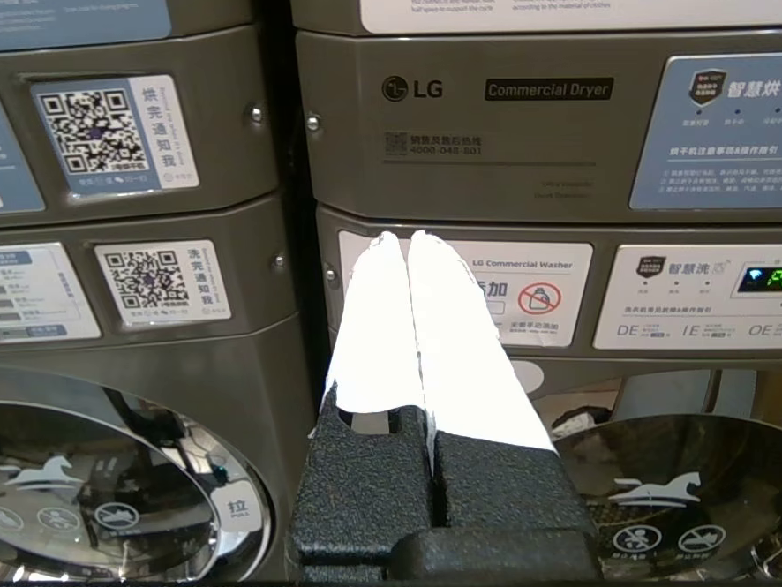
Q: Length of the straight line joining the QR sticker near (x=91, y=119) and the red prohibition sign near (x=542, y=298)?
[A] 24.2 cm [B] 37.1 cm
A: [B] 37.1 cm
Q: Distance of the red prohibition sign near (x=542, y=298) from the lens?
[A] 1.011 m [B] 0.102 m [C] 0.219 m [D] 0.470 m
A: [D] 0.470 m
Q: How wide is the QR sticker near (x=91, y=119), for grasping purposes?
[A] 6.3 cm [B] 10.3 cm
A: [A] 6.3 cm
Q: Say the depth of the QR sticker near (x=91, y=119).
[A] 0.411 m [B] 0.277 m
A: [A] 0.411 m
